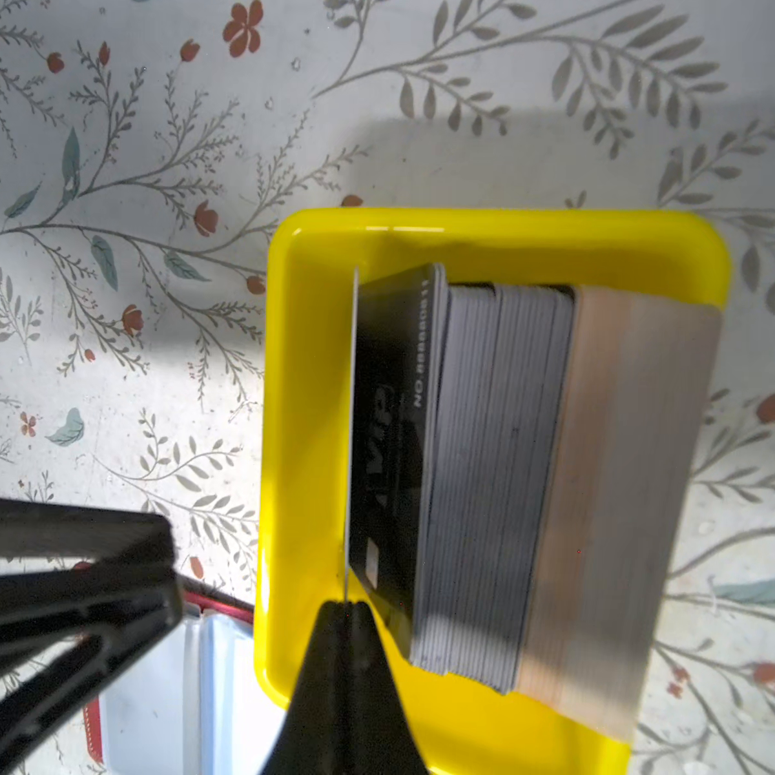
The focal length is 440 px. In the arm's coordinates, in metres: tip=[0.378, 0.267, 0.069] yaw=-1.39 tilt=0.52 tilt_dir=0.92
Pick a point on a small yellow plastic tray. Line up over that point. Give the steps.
Small yellow plastic tray: at (479, 730)
Where the gripper would land: (375, 592)
Error right in the image ≈ 0.025 m
Error up in the image ≈ -0.042 m
Image right, in the arm's axes = (cos(yaw), sin(yaw)) = (cos(-1.39), sin(-1.39)) = (0.180, -0.984)
Image up, in the arm's axes = (-sin(yaw), cos(yaw)) = (0.984, 0.180)
Move = error right × image right + error up × image up = 0.025 × (0.180, -0.984) + (-0.042) × (0.984, 0.180) = (-0.037, -0.032) m
Goal = tip + move = (0.378, 0.267) + (-0.037, -0.032) = (0.341, 0.235) m
Length of the move = √((-0.037)² + (-0.032)²) = 0.049 m
Already lined up (within 0.02 m)? 0.049 ≥ 0.02, so no
